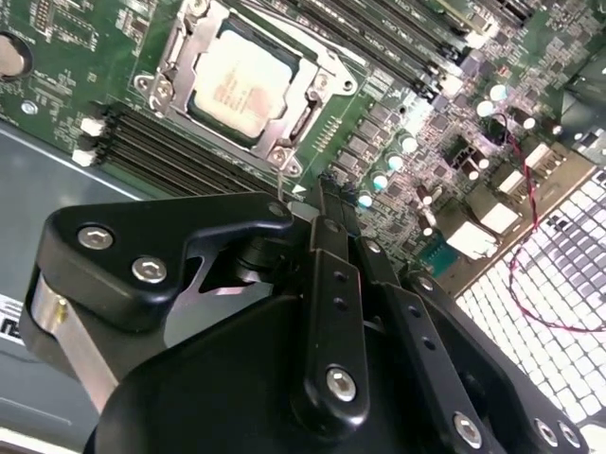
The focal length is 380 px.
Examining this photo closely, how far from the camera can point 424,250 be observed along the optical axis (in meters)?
0.245

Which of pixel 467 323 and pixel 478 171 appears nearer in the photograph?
pixel 467 323

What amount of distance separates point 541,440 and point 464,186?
0.169 m

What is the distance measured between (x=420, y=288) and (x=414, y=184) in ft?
0.397

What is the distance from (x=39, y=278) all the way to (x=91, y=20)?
168mm

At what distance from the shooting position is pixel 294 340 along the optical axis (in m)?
0.076

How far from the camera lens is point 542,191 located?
0.197 meters

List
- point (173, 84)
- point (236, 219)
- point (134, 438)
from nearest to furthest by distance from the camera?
point (134, 438)
point (236, 219)
point (173, 84)

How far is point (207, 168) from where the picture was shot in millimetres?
223

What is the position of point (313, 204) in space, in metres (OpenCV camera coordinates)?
(0.005, -0.008, 0.147)

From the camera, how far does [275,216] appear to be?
0.363 feet

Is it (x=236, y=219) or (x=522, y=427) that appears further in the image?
(x=236, y=219)

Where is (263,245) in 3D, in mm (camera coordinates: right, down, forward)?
(-11, 6, 108)

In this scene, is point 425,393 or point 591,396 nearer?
point 425,393

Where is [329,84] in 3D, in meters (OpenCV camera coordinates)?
(0.015, -0.072, 0.191)

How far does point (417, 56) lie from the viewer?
0.602 ft

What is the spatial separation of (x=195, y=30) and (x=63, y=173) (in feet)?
0.367

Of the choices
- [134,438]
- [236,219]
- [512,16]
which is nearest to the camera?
[134,438]

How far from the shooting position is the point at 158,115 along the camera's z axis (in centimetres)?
20.4

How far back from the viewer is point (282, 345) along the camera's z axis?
2.90 inches

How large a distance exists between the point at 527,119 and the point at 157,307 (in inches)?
7.80

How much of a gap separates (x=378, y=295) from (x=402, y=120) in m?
0.133

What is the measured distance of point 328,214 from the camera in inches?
5.23
